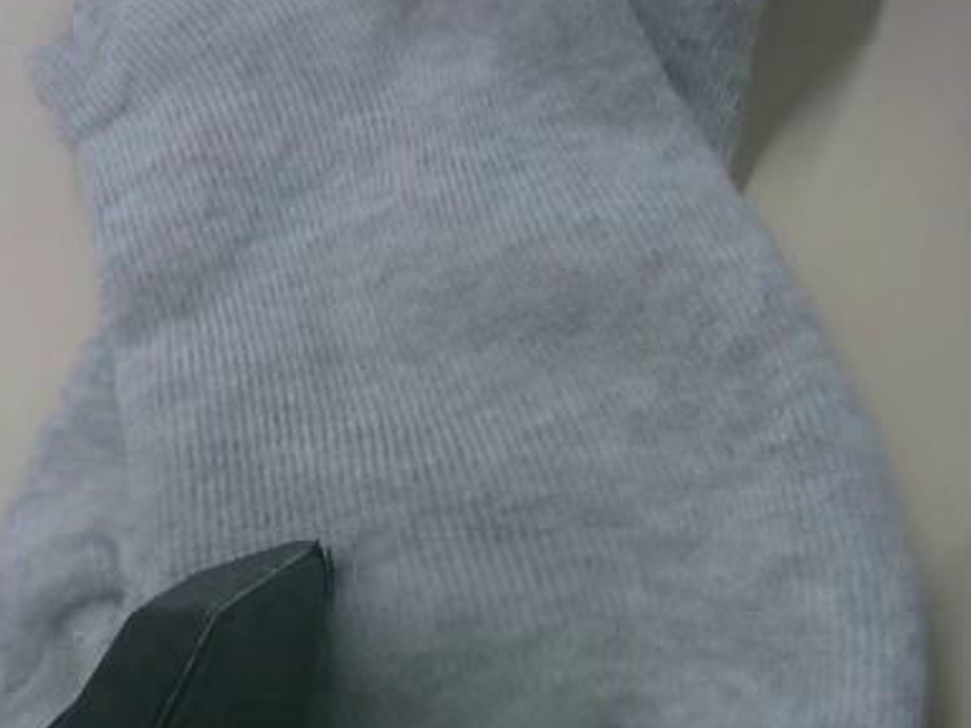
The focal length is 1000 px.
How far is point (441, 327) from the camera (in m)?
0.106
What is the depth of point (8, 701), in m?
0.104
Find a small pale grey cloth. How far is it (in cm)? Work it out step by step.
Position in the image: (453, 314)
Opposite edges: (21, 490), (886, 490)
Span in pixels = 886 - 21 = 865 px
True span ~ 9.4 cm
Distance = focal length * true span / span in pixels = 1000 * 9.4 / 865 = 10.9 cm
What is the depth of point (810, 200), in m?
0.120
